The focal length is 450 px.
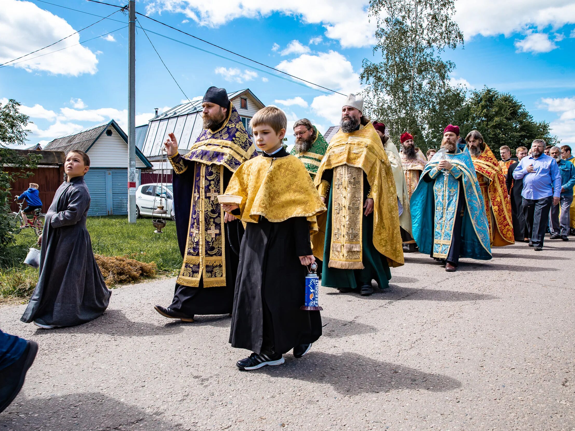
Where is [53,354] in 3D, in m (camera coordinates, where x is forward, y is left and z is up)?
(3.30, 1.74, -1.03)

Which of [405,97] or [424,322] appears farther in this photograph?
[405,97]

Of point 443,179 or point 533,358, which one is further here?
point 443,179

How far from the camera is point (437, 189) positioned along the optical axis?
7284 mm

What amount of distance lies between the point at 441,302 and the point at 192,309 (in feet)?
8.76

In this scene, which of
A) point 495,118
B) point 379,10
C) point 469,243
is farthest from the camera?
point 495,118

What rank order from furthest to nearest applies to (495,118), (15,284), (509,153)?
(495,118), (509,153), (15,284)

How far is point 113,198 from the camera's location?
24482mm

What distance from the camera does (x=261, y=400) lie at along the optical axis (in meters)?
2.63

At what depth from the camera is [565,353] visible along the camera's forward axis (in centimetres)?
340

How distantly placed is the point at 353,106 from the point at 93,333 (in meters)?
3.98

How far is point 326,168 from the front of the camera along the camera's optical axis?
5751 millimetres

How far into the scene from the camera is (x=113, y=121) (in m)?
25.3

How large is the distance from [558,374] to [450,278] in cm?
332

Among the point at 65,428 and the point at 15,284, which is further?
the point at 15,284

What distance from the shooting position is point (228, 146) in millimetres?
4236

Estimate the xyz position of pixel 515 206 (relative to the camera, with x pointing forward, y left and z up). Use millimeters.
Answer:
(11500, -5709, 221)

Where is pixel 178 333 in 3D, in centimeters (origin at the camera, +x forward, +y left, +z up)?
(384, 93, -101)

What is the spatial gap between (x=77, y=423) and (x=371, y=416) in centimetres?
155

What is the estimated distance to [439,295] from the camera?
5.29 meters

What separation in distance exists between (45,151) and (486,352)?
2271 cm

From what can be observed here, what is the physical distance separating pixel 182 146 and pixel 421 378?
95.7ft

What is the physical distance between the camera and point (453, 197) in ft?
23.2
